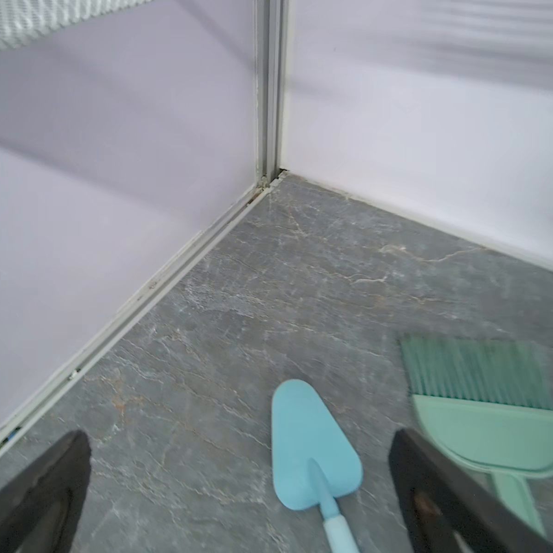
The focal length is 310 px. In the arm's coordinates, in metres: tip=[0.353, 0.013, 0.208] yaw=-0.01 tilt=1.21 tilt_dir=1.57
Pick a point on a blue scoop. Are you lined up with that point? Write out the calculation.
Blue scoop: at (317, 463)
Where the gripper would land if lowered straight down: (244, 527)
Offset right in the picture ≈ 0.062 m
Offset up in the picture ≈ 0.037 m
Picture right, in the arm's axes = (cos(yaw), sin(yaw)) = (cos(-0.01), sin(-0.01)) = (1.000, -0.010)
Picture up, in the arm's axes = (-sin(yaw), cos(yaw)) = (0.010, 1.000)
Move = offset right × picture right + offset up × picture up = 0.062 × (1.000, -0.010) + 0.037 × (0.010, 1.000) = (0.062, 0.036) m
Goal = tip + move = (0.353, 0.013) + (0.062, 0.036) = (0.415, 0.049) m
Length of the move = √(0.062² + 0.036²) = 0.072 m
Lined up (within 0.02 m)? 0.072 ≥ 0.02, so no
